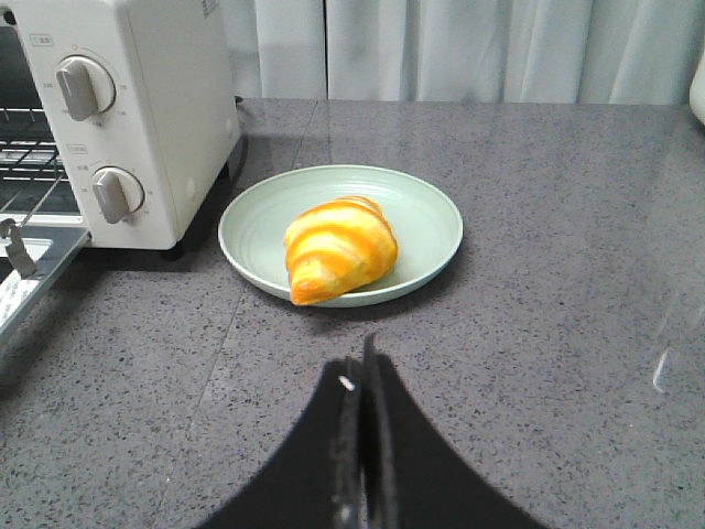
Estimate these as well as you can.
The TCP, moving up or down in the tool frame to center on the white oven at pixel (144, 110), needs to go thirty-three millimetres up.
The pale green plate at pixel (424, 215) lies ahead of the gripper tips, along the gripper axis, by three hundred fifty-eight millimetres.
Counting only the direction the gripper points, the white oven at pixel (144, 110) is ahead of the jaw tips by two hundred fifty-eight millimetres.
Compared with the jaws, the pale green plate at pixel (424, 215) is off to the right.
Looking through the camera, the bread at pixel (338, 249) is about three hundred fifty-seven millimetres away.
Measured against the claw, the bread at pixel (338, 249) lies left.
